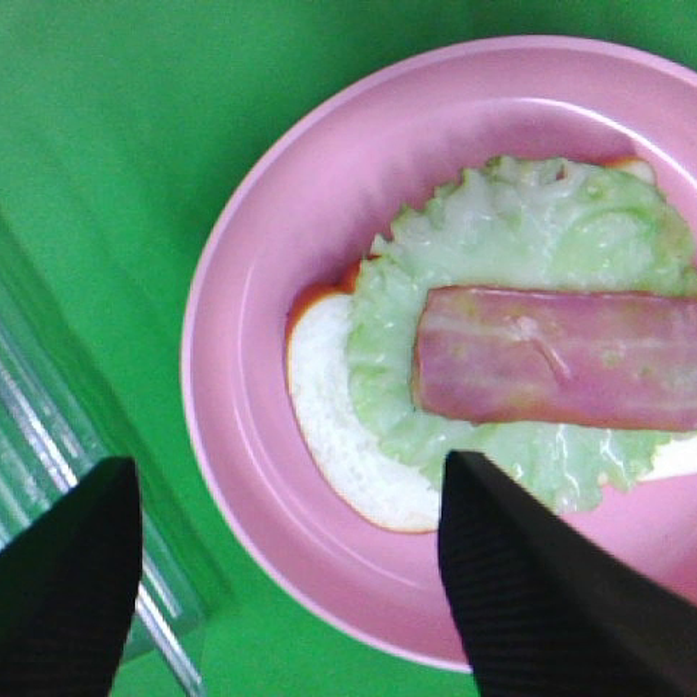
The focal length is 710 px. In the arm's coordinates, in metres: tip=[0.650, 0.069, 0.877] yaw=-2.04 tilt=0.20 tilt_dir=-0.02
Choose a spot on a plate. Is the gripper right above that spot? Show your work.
Plate: at (452, 108)
Spot straight below the gripper: (311, 346)
Offset right in the image ≈ 0.043 m
Offset up in the image ≈ 0.079 m
Image right, in the arm's axes = (cos(yaw), sin(yaw)) = (cos(-2.04), sin(-2.04)) = (-0.452, -0.892)
Image up, in the arm's axes = (-sin(yaw), cos(yaw)) = (0.892, -0.452)
Move = offset right × image right + offset up × image up = 0.043 × (-0.452, -0.892) + 0.079 × (0.892, -0.452) = (0.051, -0.074) m
Goal = tip + move = (0.650, 0.069) + (0.051, -0.074) = (0.701, -0.005) m
Distance to move = √(0.051² + (-0.074)²) = 0.090 m
Lined up (within 0.02 m)? 0.090 ≥ 0.02, so no
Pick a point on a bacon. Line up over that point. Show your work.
Bacon: at (587, 359)
Spot straight below the gripper: (311, 346)
Offset right in the image ≈ 0.087 m
Offset up in the image ≈ 0.001 m
Image right, in the arm's axes = (cos(yaw), sin(yaw)) = (cos(-2.04), sin(-2.04)) = (-0.452, -0.892)
Image up, in the arm's axes = (-sin(yaw), cos(yaw)) = (0.892, -0.452)
Move = offset right × image right + offset up × image up = 0.087 × (-0.452, -0.892) + 0.001 × (0.892, -0.452) = (-0.038, -0.078) m
Goal = tip + move = (0.650, 0.069) + (-0.038, -0.078) = (0.612, -0.009) m
Distance to move = √((-0.038)² + (-0.078)²) = 0.087 m
Lined up to begin with (within 0.02 m)? 0.087 ≥ 0.02, so no
